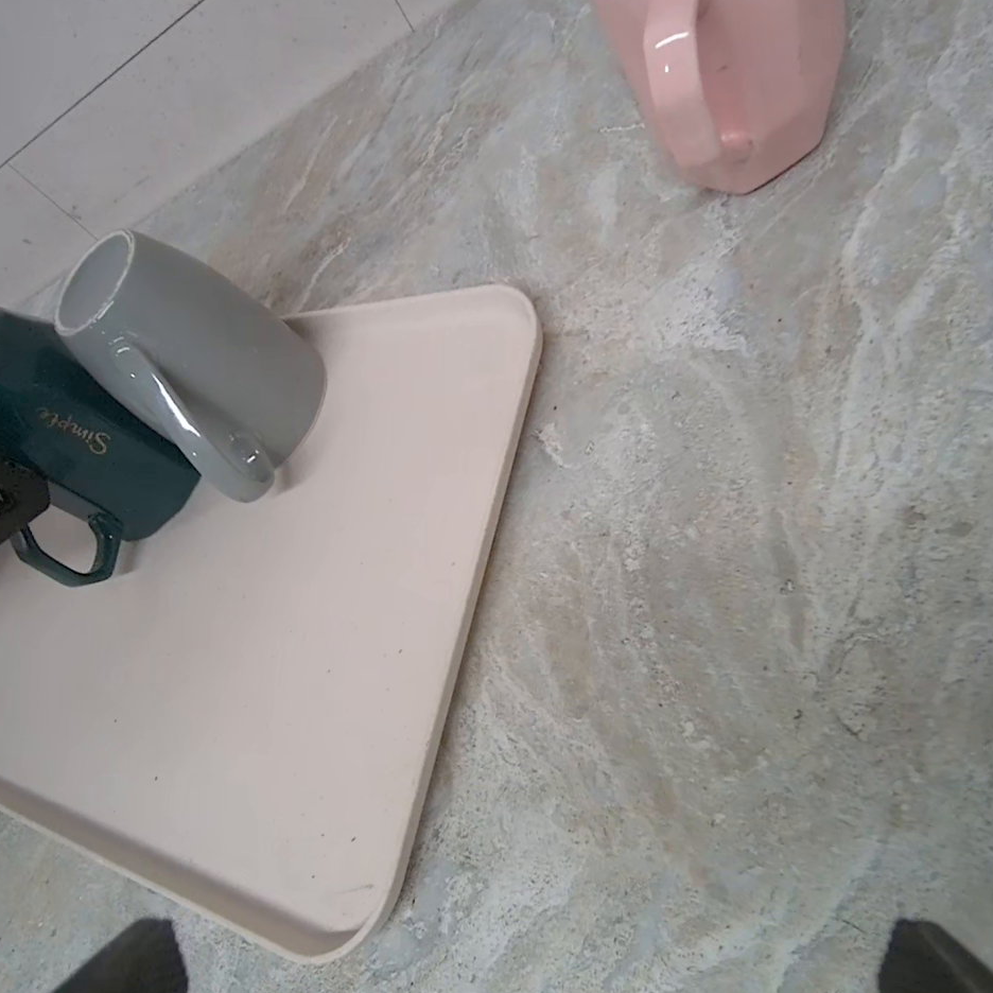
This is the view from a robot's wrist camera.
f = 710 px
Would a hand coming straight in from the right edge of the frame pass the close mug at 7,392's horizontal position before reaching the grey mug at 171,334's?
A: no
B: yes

A: no

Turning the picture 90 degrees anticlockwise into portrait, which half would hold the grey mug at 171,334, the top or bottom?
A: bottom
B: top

A: bottom

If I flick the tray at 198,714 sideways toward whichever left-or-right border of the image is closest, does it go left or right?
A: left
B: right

A: left

